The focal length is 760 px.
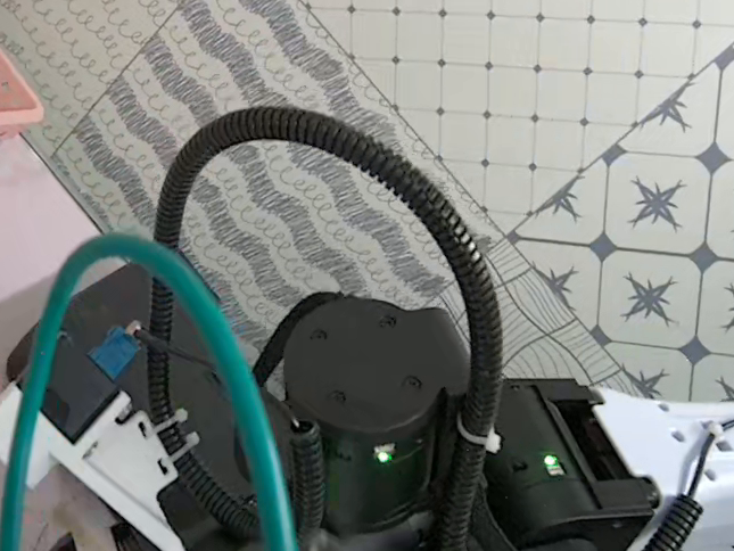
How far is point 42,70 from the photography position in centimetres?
72.9

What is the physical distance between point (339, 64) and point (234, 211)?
0.171m

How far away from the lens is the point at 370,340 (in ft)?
0.939

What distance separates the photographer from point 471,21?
0.654 meters

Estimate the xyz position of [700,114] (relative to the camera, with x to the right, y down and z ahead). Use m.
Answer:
(0.272, -0.129, 0.655)

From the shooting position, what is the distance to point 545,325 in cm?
73.3

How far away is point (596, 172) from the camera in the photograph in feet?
2.237

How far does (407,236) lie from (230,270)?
0.181 m

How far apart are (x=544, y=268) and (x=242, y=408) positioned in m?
0.652

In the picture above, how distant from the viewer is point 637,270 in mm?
705

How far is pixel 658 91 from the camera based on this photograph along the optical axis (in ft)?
2.141

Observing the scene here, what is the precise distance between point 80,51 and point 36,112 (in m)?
0.195

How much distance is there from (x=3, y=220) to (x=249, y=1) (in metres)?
0.282

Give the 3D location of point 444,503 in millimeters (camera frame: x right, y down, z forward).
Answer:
(25, 72, 285)

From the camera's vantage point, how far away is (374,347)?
28.4 centimetres

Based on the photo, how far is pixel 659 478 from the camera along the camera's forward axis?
0.361m

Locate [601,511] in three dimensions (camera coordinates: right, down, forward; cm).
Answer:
(9.1, 8.5, 33.4)

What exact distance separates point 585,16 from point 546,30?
0.032 meters
